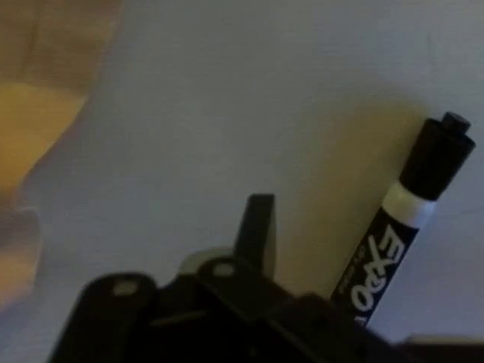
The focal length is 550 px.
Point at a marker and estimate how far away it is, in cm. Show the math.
Pixel: (442, 145)
Edges: (381, 202), (421, 227)
Apparent size = sqrt((421 - 381)^2 + (227 - 202)^2) = 47 px
Real size ≈ 1.7 cm
Distance = focal length * real size / apparent size = 550 * 1.7 / 47 = 19.9 cm
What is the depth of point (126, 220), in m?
0.202
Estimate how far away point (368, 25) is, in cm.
18.1
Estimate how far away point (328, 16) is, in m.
0.179
